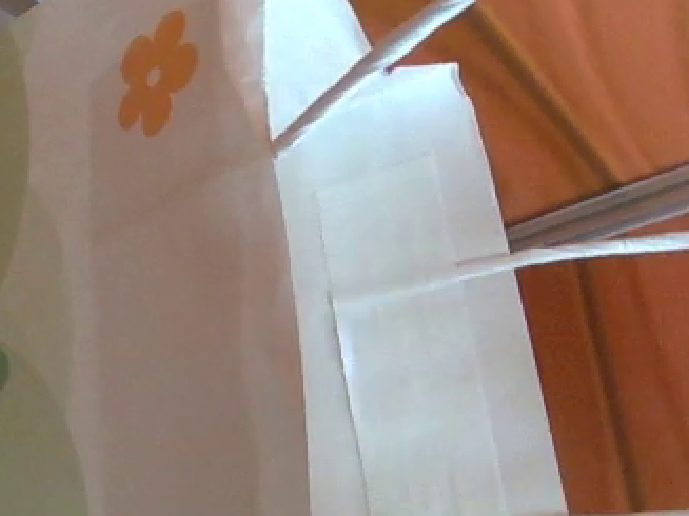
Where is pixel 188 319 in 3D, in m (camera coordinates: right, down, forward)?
(-0.027, 0.011, 0.142)

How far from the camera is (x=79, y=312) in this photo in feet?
0.519

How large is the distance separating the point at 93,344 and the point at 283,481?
5.2 centimetres

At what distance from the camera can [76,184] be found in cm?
16.7

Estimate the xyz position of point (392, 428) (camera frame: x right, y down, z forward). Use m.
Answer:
(0.013, 0.049, 0.233)

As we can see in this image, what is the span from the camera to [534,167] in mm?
828

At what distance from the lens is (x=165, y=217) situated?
0.151 metres

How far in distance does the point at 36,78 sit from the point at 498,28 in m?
0.504

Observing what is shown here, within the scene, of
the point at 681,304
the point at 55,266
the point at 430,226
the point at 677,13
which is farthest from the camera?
the point at 681,304

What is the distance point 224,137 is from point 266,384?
0.046 meters

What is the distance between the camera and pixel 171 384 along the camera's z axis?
5.53 inches

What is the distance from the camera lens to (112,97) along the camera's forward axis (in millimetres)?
167

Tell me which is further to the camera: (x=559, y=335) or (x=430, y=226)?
(x=559, y=335)

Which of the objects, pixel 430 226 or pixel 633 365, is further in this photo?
pixel 633 365

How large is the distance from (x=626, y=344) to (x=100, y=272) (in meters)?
0.773

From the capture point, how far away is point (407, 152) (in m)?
0.249

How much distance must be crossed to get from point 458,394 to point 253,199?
114 millimetres

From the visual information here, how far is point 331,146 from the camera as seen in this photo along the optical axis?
0.247 metres

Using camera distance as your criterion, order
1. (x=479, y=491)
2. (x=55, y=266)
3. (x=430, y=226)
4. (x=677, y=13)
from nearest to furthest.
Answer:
(x=55, y=266)
(x=479, y=491)
(x=430, y=226)
(x=677, y=13)

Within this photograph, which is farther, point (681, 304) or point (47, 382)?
point (681, 304)

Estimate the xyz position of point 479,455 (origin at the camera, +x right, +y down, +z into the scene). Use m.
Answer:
(0.036, 0.054, 0.224)

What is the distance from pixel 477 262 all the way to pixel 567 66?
1.610 feet

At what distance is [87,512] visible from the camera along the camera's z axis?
0.478 feet
